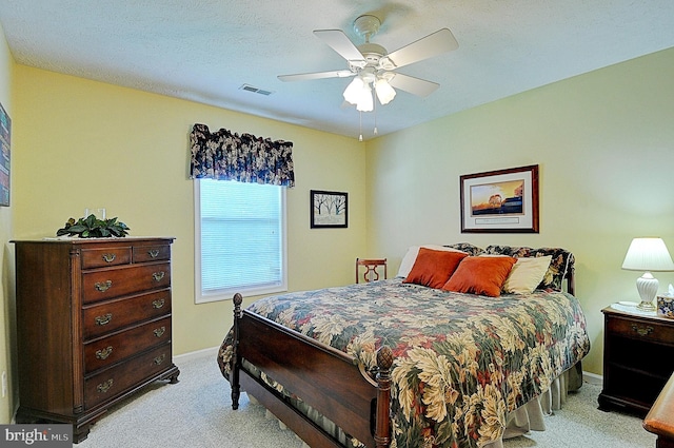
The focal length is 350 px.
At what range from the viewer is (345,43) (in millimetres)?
1892

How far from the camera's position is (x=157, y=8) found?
6.73 ft

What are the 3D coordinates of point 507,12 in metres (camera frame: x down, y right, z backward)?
(-1.26, 1.01, -2.09)

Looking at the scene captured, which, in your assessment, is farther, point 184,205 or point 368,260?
point 368,260

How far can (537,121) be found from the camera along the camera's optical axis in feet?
10.8

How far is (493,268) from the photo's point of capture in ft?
9.29

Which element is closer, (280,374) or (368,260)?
(280,374)

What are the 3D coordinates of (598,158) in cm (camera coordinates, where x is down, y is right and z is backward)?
(-54, 217, -291)

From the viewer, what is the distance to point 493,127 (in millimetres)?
3627

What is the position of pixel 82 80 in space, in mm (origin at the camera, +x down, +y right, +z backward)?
(-1211, -2151, -2969)

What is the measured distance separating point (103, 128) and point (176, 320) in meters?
1.89

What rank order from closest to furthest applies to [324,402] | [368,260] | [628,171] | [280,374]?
[324,402]
[280,374]
[628,171]
[368,260]

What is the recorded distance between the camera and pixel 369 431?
4.89 ft

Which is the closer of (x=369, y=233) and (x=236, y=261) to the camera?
(x=236, y=261)

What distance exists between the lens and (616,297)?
9.26ft

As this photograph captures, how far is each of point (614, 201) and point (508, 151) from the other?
103 centimetres

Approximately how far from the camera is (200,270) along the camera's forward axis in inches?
142

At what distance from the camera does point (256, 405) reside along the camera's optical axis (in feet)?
8.50

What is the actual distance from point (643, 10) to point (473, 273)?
1.97m

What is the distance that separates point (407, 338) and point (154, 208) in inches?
108

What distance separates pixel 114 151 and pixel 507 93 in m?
3.69

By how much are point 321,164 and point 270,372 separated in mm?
2978

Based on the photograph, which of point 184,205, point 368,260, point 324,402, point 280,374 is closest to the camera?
point 324,402
